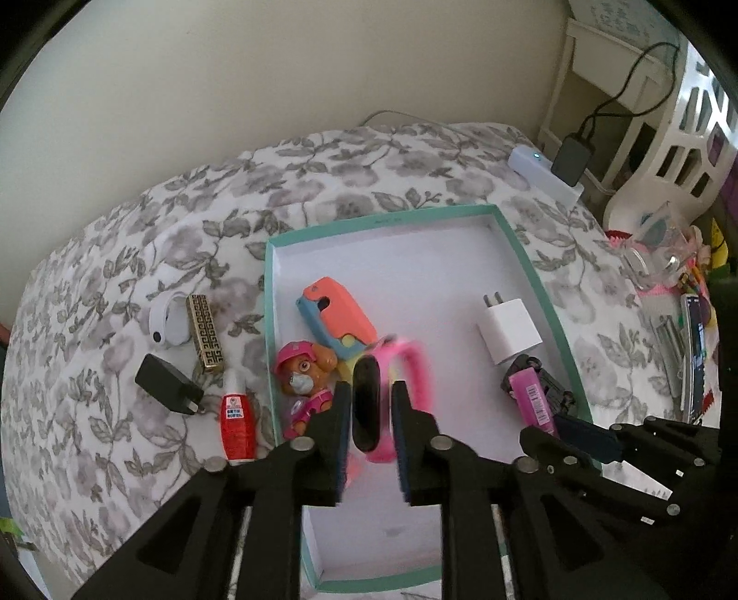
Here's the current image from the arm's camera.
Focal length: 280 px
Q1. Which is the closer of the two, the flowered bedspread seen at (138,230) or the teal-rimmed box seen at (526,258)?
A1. I'd say the teal-rimmed box.

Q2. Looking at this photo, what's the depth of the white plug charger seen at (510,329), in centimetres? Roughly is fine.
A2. About 20 centimetres from the camera.

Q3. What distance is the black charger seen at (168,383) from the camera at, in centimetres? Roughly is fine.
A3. The camera is 18 centimetres from the black charger seen at (168,383).

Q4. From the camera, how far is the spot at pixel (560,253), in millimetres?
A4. 266 millimetres from the camera.

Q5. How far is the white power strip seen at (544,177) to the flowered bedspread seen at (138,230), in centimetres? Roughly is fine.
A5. approx 60 centimetres

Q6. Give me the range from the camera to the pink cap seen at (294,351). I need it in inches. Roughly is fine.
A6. I'd estimate 7 inches.

